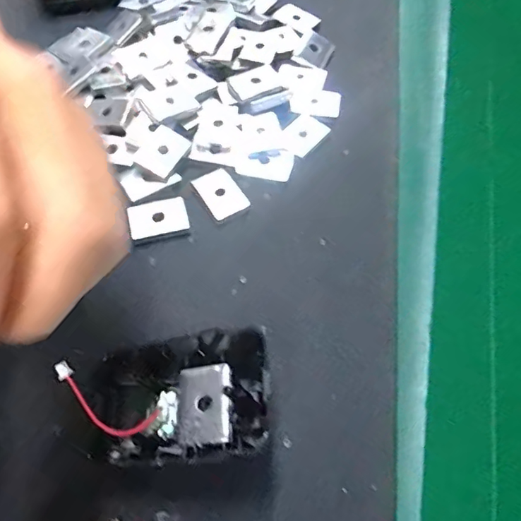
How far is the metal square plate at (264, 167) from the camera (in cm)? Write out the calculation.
Opposite edges: (235, 163), (291, 172)
True size ~ 3.0 cm
Apparent size = sqrt((291 - 235)**2 + (172 - 163)**2) = 57 px
Focal length ~ 490 px
Depth = focal length * true size / apparent size = 490 * 3.0 / 57 = 25.8 cm
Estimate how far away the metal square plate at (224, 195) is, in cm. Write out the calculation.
Opposite edges: (206, 173), (235, 214)
True size ~ 2.5 cm
Apparent size = sqrt((235 - 206)**2 + (214 - 173)**2) = 50 px
Depth = focal length * true size / apparent size = 490 * 2.5 / 50 = 24.5 cm
